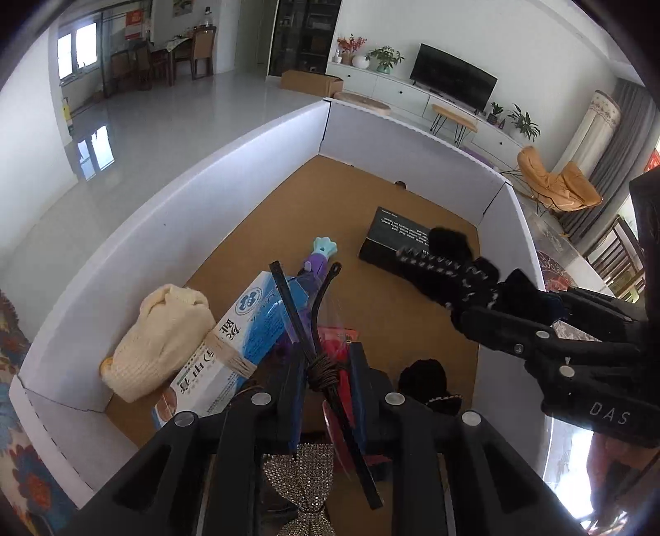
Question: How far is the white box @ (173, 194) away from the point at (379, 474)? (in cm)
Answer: about 25.9 cm

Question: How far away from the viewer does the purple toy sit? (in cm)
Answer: about 24.0 cm

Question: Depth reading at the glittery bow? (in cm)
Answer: about 12.0 cm

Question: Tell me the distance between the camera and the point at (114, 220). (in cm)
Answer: about 92.2 cm

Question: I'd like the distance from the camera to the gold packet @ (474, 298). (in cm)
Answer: There isn't a gold packet in this view.

